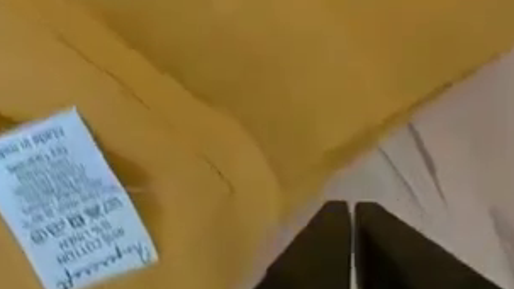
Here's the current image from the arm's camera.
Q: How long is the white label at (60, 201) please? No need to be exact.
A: 5 cm
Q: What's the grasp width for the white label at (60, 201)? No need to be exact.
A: 3 cm
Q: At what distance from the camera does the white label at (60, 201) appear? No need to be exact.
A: 14 cm
